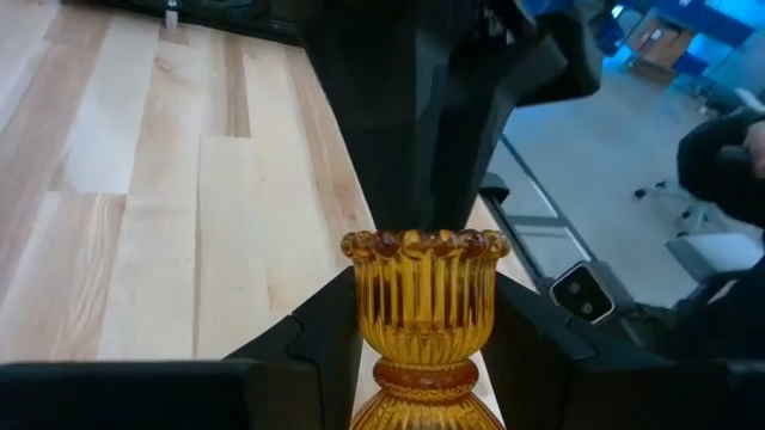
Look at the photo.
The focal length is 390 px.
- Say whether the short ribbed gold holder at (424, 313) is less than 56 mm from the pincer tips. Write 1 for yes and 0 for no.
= 1
